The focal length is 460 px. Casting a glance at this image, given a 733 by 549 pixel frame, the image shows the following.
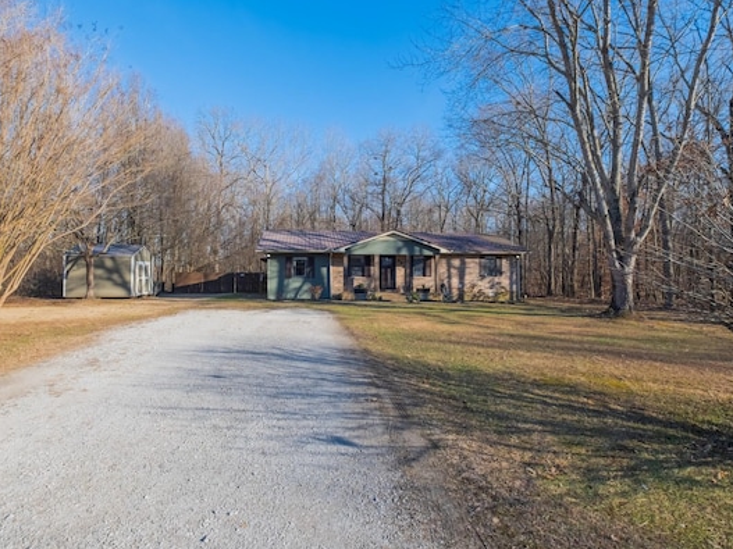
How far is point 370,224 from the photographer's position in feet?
138

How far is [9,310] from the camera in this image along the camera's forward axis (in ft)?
59.6

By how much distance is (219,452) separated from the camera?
3.75m

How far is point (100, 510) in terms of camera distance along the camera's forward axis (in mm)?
2821

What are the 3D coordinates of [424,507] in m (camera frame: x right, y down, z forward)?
(0.37, 1.46, 2.90)

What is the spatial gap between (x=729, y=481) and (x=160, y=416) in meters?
4.85

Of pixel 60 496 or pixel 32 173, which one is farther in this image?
pixel 32 173

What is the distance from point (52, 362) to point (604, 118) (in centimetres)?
1756

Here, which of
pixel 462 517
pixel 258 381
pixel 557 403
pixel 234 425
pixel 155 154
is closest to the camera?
pixel 462 517

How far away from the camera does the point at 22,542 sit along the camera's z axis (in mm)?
2502

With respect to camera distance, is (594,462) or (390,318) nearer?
(594,462)

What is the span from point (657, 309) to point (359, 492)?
19.3m

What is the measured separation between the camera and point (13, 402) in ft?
17.0

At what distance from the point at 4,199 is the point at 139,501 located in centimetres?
944

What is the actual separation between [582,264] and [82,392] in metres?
35.5

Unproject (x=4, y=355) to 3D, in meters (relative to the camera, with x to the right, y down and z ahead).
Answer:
(-6.15, 1.37, 8.01)

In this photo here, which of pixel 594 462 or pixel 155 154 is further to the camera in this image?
pixel 155 154

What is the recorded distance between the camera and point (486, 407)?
197 inches

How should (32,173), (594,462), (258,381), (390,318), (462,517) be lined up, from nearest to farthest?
(462,517)
(594,462)
(258,381)
(32,173)
(390,318)

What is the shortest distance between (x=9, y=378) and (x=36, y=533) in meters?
4.79

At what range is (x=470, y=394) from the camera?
18.3 ft

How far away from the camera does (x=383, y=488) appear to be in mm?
3149

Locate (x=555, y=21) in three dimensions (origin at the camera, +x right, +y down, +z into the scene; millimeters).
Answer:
(5971, -7980, 14283)
